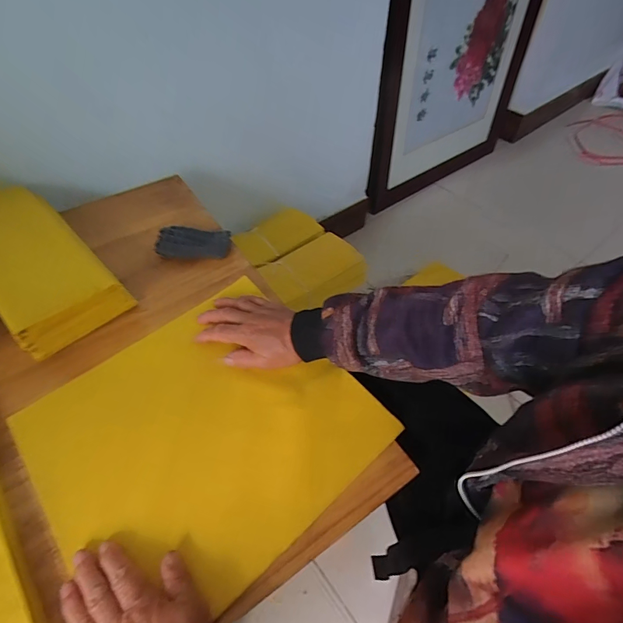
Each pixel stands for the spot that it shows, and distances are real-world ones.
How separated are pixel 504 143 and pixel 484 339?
165.8cm

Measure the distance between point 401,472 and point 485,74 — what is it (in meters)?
1.515

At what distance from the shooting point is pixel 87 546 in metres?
0.337

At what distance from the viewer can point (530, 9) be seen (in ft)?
4.395

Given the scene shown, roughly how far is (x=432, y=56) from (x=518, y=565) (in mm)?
1272

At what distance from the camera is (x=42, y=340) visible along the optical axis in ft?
1.434

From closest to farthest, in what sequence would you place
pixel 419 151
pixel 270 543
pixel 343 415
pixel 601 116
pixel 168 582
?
1. pixel 168 582
2. pixel 270 543
3. pixel 343 415
4. pixel 419 151
5. pixel 601 116

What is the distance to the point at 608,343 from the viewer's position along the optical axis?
220 millimetres

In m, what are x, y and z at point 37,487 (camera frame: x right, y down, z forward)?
(-0.270, 0.173, 0.366)

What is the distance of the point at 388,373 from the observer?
1.304ft

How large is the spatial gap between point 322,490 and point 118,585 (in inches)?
7.34

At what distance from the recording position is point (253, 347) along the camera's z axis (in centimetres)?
43.6

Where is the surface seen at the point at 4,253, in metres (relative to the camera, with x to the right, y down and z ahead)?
(-0.389, -0.074, 0.471)

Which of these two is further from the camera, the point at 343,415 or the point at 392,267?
the point at 392,267

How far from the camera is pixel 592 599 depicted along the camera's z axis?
179 millimetres

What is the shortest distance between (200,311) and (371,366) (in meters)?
0.246

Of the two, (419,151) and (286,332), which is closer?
(286,332)

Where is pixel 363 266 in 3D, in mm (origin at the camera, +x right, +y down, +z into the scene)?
(120, -104, 854)

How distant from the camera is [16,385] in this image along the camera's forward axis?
1.433ft

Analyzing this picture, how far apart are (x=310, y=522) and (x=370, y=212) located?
46.39 inches

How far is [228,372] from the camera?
0.432m

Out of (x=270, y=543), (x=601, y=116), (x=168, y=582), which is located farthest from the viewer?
(x=601, y=116)

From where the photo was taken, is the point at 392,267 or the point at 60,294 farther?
the point at 392,267
